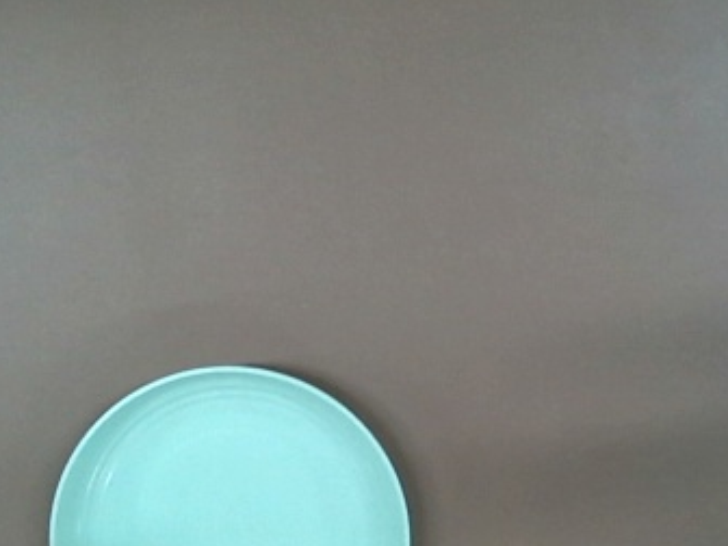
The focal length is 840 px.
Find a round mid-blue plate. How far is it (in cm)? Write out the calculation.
Location: (230, 529)
Edge pixels: (50, 540), (408, 540)
Apparent span = 408 − 50 = 358 px
Physical span ≈ 19.8 cm
Depth = focal length × physical span ÷ apparent span = 840 × 19.8 ÷ 358 = 46.5 cm
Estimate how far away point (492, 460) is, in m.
0.49
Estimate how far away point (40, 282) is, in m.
0.47
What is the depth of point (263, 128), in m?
0.47
